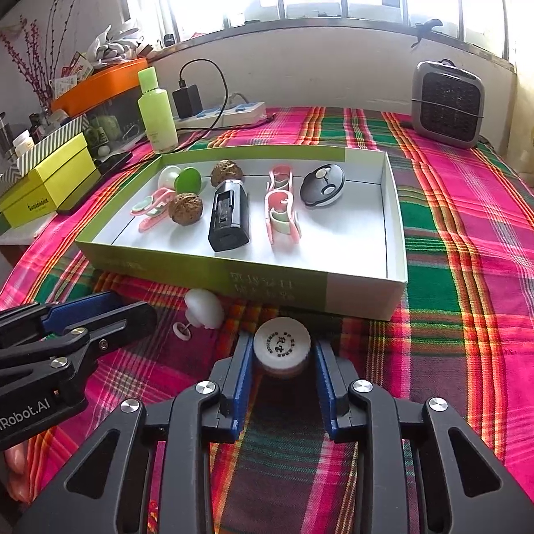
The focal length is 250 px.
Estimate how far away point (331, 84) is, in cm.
45.0
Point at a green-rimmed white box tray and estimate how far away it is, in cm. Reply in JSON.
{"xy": [342, 238], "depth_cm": 17.5}
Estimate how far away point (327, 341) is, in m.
0.11
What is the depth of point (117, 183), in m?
0.31
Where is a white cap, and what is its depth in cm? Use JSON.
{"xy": [283, 341], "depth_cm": 11.3}
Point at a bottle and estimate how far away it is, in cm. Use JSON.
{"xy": [153, 104], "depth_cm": 29.1}
